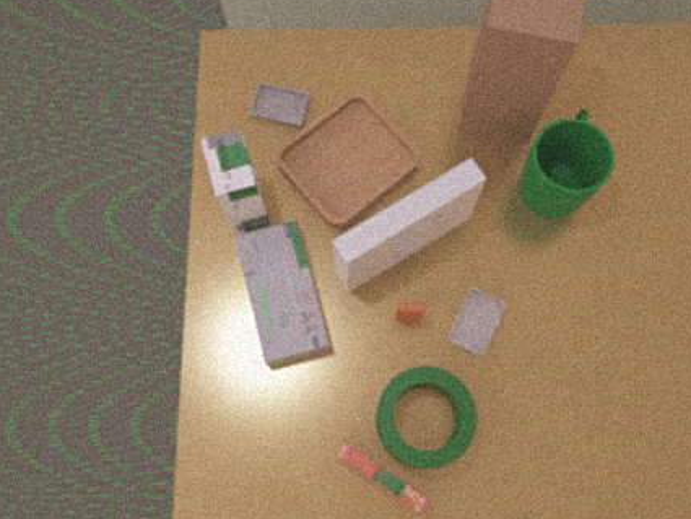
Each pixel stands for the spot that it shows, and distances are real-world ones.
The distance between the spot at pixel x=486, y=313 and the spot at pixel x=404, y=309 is 123 millimeters.
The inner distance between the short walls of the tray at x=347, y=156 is 142 millimeters.
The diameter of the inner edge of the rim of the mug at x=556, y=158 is 89 millimeters.
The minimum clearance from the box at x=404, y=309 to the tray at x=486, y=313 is 39 millimeters.
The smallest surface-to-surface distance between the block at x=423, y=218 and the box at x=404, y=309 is 53 millimeters.
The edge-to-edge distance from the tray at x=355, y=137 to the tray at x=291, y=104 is 11 millimeters.
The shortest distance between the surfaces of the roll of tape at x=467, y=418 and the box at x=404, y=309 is 62 millimeters.
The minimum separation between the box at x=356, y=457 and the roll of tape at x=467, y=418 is 17 millimeters.
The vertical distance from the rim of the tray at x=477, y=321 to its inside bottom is 9 millimeters.
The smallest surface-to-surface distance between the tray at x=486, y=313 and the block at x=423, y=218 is 80 millimeters.
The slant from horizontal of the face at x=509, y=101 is 90 degrees.
